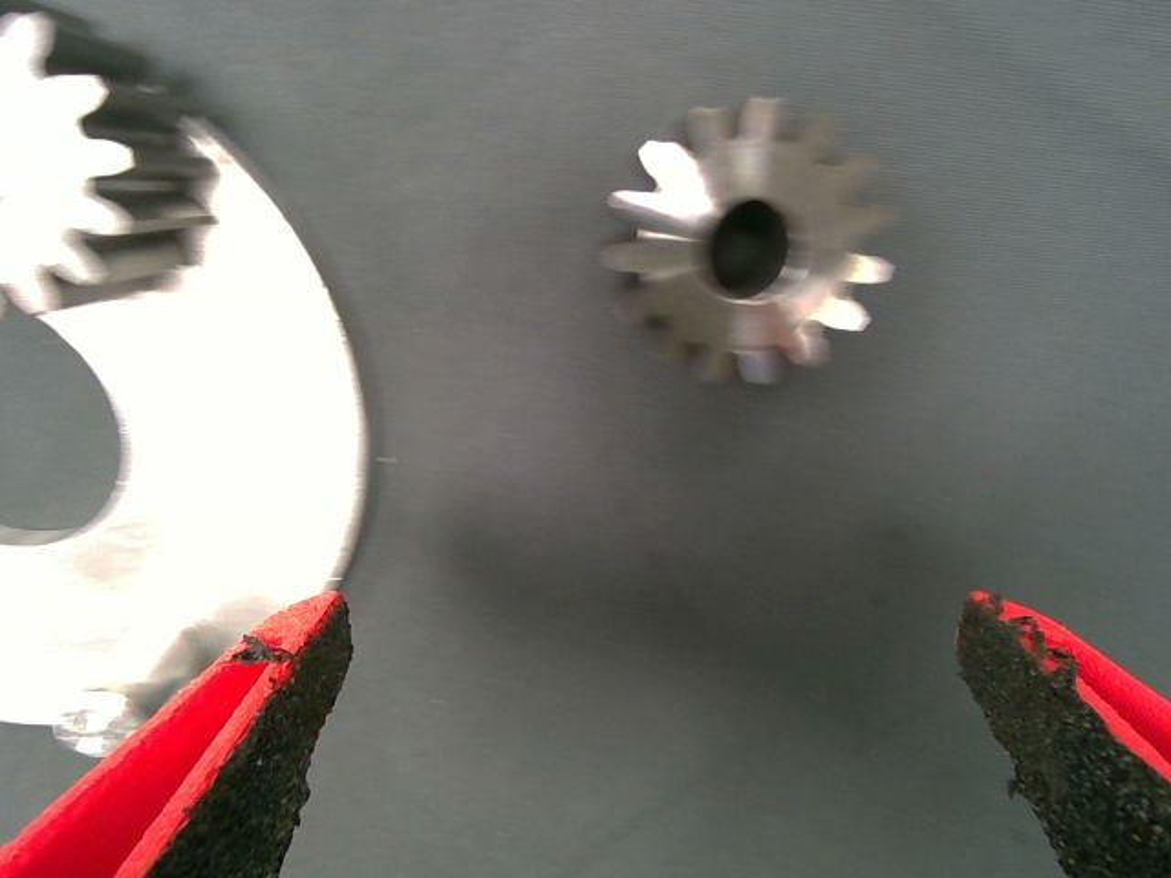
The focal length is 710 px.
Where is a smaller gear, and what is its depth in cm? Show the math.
Position in the image: (749, 242)
Edges: (676, 143), (823, 328)
Span in the image = √((823 − 676)² + (328 − 143)²) = 236 px
True span ≈ 3.5 cm
Depth = focal length × true span / span in the image = 710 × 3.5 / 236 = 10.5 cm
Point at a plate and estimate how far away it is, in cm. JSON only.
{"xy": [220, 474], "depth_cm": 13.2}
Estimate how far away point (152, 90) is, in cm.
10.8
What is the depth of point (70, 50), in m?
0.09
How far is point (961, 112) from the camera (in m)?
0.12
